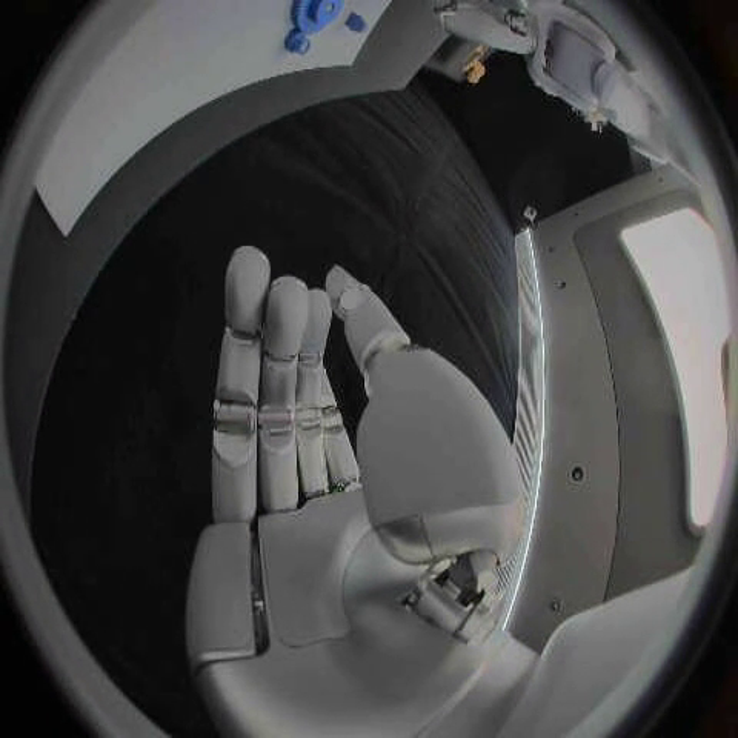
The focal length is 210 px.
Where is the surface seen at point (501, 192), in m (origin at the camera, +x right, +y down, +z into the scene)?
(1.652, -1.674, 1.809)

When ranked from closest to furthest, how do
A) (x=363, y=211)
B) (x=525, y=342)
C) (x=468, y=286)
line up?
(x=363, y=211) → (x=468, y=286) → (x=525, y=342)

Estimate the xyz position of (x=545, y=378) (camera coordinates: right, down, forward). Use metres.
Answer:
(1.589, 0.075, 1.405)

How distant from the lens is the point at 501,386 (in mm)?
1259

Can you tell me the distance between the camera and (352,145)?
30.03 inches

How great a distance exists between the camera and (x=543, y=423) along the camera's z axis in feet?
4.291

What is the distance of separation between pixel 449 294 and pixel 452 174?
953 millimetres

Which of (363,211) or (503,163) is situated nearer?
(363,211)

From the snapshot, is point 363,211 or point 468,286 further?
point 468,286

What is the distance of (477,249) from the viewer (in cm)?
128.8

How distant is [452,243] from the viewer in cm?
111.0

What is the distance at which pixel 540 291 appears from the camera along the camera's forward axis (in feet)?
5.333

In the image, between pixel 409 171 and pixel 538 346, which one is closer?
pixel 409 171

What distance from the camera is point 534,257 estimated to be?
1.760 metres

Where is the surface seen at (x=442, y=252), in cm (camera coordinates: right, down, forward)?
(43.4, -51.0, 103.2)

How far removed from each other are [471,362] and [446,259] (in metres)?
0.481

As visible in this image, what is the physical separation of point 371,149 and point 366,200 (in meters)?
0.304

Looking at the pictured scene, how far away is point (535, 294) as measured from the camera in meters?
1.648

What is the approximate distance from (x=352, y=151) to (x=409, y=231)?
414mm

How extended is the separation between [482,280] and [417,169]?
72.8 cm

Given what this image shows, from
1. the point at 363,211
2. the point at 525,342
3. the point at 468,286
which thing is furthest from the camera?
the point at 525,342

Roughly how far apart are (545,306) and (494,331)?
964 mm

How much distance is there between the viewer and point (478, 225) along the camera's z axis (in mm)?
1375
